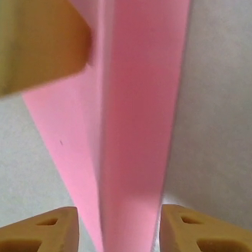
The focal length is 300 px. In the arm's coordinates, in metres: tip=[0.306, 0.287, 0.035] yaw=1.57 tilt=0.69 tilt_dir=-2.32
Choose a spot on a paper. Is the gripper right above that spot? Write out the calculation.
Paper: at (142, 120)
Where the gripper would land: (151, 200)
Gap right in the picture ≈ -0.003 m
Gap up in the picture ≈ 0.030 m
Picture right, in the arm's axes = (cos(yaw), sin(yaw)) = (cos(1.57), sin(1.57)) = (0.001, 1.000)
Picture up, in the arm's axes = (-sin(yaw), cos(yaw)) = (-1.000, 0.001)
Move = gap right × picture right + gap up × picture up = -0.003 × (0.001, 1.000) + 0.030 × (-1.000, 0.001) = (-0.030, -0.003) m
New position = tip + move = (0.306, 0.287) + (-0.030, -0.003) = (0.276, 0.284) m
Length of the move = √((-0.030)² + (-0.003)²) = 0.030 m
Lined up (within 0.02 m)? 0.030 ≥ 0.02, so no
